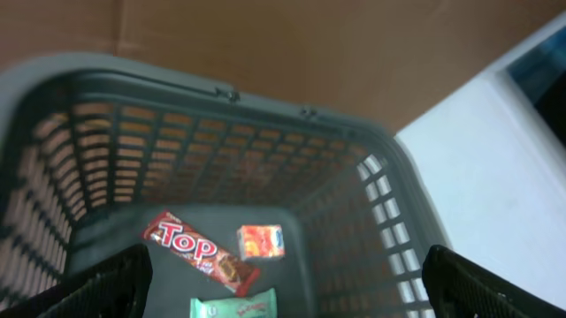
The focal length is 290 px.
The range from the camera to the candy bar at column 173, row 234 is 415 millimeters.
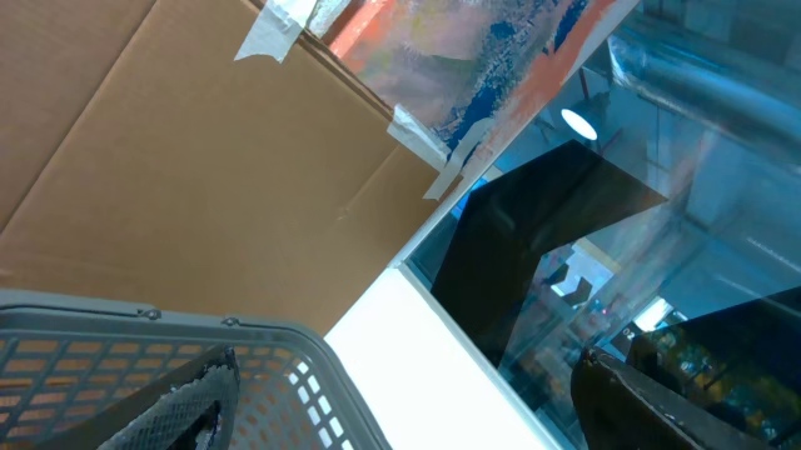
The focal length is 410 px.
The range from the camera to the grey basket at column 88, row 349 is 391 millimeters.
